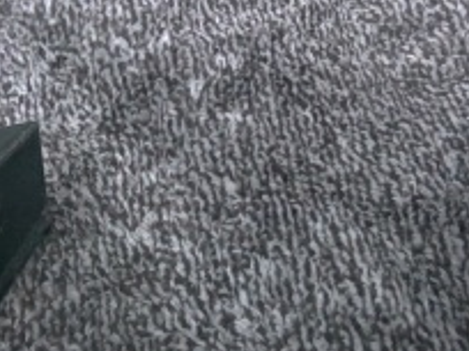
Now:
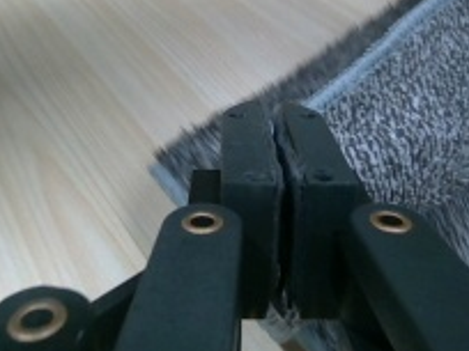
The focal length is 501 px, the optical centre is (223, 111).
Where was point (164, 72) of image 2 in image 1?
out of view
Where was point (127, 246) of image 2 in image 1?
out of view
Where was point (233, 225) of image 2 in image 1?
on the gripper
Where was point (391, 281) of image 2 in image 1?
on the gripper
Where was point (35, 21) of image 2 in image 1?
out of view
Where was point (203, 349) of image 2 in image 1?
on the gripper
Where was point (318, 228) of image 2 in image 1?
on the gripper
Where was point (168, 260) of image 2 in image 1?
on the gripper
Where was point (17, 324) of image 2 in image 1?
on the gripper
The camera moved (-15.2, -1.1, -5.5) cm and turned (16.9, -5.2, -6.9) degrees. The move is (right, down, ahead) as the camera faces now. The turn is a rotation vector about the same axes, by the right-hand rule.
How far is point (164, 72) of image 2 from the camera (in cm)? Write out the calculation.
Same point in image 1: out of view, so can't triangulate
Depth ≈ 22.4 cm
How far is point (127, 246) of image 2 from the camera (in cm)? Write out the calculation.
Same point in image 1: out of view, so can't triangulate
Depth ≈ 17.1 cm
